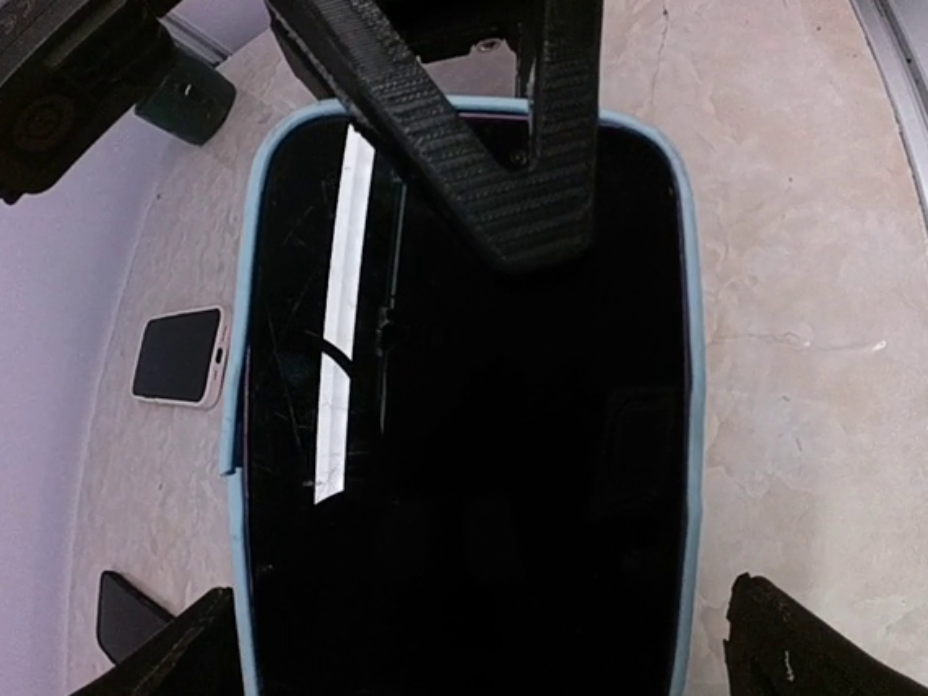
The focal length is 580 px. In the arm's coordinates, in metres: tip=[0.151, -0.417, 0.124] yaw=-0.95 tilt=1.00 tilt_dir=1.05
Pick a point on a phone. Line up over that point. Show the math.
Phone: pixel (182, 352)
Spot straight below the gripper: (486, 621)
Offset right in the picture ≈ -0.338 m
Offset up in the picture ≈ 0.168 m
Picture right, in the arm's axes = (cos(yaw), sin(yaw)) = (cos(-0.95), sin(-0.95)) = (0.582, -0.813)
Picture up, in the arm's axes = (-sin(yaw), cos(yaw)) = (0.813, 0.582)
Move = offset right × picture right + offset up × picture up = -0.338 × (0.582, -0.813) + 0.168 × (0.813, 0.582) = (-0.060, 0.373) m
New position = tip + move = (0.151, -0.417) + (-0.060, 0.373) = (0.091, -0.044) m
Length of the move = √((-0.060)² + 0.373²) = 0.378 m
Lined up before moving (within 0.02 m)? 0.378 ≥ 0.02, so no
